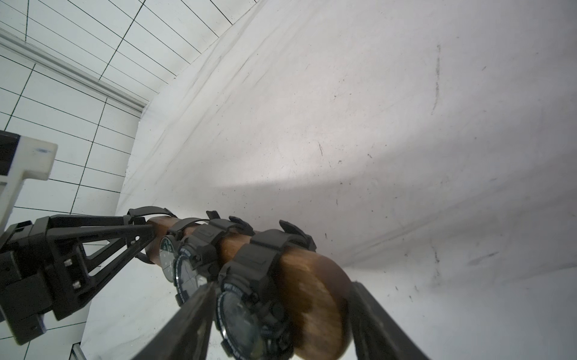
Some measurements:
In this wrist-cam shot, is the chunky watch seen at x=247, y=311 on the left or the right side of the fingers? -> Left, I think.
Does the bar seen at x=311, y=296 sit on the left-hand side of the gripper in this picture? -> no
